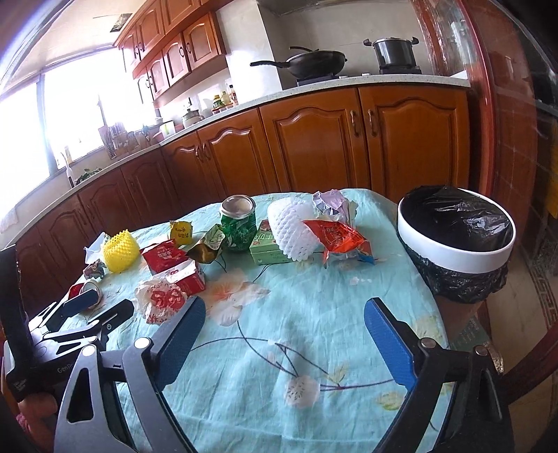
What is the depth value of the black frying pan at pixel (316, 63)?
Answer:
77.8 cm
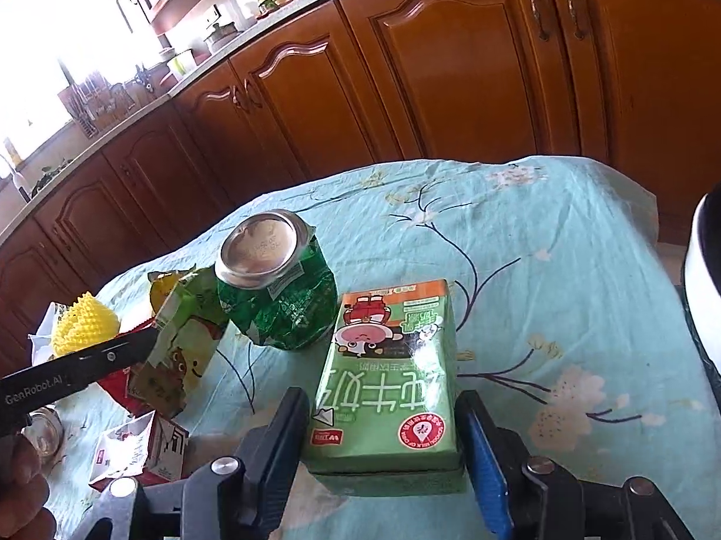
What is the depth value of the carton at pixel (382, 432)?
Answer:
10.2 cm
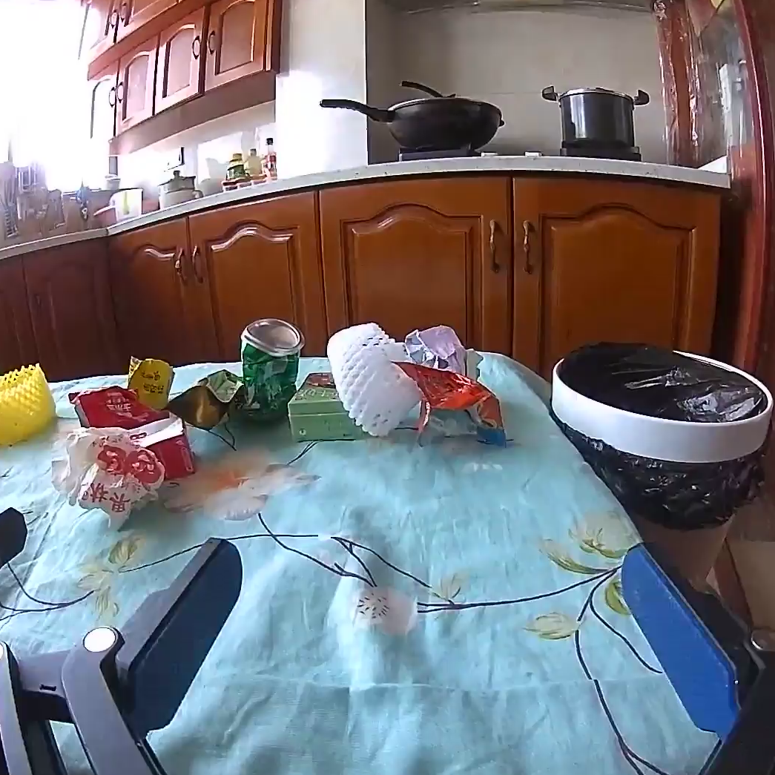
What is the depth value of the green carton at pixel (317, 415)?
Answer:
33.5 cm
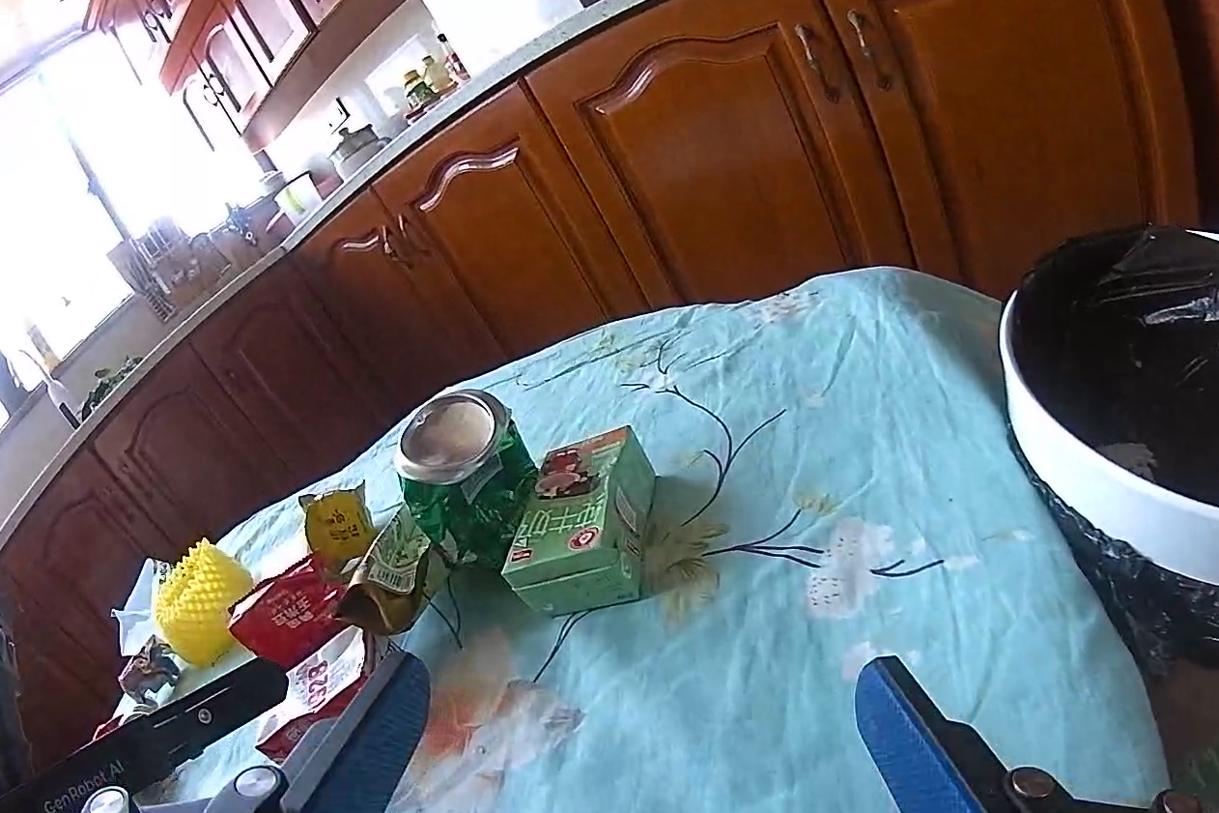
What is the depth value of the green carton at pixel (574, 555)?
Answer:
22.7 cm
